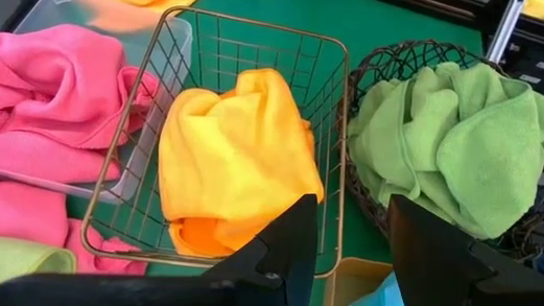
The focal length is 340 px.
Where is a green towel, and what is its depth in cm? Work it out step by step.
Position in the image: (456, 133)
Endpoints: (369, 90), (535, 195)
Size in pixels = sqrt((535 - 369)^2 + (195 - 90)^2) = 196 px
Actual size: about 21.9 cm
Depth = focal length * actual size / size in pixels = 340 * 21.9 / 196 = 38.0 cm
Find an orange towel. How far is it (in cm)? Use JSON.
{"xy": [238, 170], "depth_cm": 33.3}
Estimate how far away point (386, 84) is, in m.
0.43
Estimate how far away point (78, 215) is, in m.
0.38
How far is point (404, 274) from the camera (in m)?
0.09
